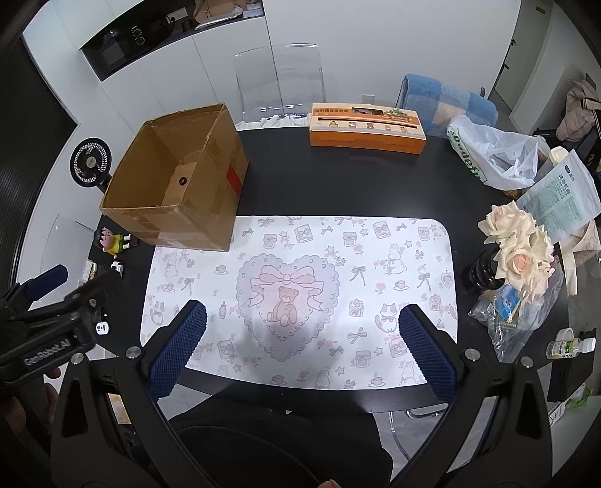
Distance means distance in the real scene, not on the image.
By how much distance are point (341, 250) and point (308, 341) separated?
0.711ft

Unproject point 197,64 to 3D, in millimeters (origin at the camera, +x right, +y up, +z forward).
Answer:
(-635, 1053, 1001)

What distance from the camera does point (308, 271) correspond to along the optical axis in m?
0.52

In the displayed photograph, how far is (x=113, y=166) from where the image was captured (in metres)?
1.32

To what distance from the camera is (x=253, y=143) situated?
69.1cm

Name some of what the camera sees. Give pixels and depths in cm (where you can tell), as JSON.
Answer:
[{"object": "white plastic bag", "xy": [491, 157], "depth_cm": 55.1}, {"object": "open cardboard box", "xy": [177, 188], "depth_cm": 63.7}, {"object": "paper pack", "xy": [559, 197]}, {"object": "dark vase", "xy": [482, 271], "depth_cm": 38.6}, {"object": "black fan", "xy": [89, 167]}, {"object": "mat", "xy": [300, 293], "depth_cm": 49.9}]

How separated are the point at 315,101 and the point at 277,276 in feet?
3.44

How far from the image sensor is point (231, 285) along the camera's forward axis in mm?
520

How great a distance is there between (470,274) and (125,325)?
0.94 meters

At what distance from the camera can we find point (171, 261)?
55.7 cm

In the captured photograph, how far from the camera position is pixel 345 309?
18.77 inches

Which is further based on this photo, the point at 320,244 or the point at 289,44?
the point at 289,44

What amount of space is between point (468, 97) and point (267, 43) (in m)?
1.04

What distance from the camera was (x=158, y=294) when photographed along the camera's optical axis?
52.5 cm

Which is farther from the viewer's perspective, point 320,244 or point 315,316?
point 320,244

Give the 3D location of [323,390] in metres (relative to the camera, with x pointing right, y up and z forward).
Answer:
(0.045, -0.323, 0.411)

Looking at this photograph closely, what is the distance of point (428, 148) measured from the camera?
0.63 meters

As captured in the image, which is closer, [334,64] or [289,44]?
[289,44]
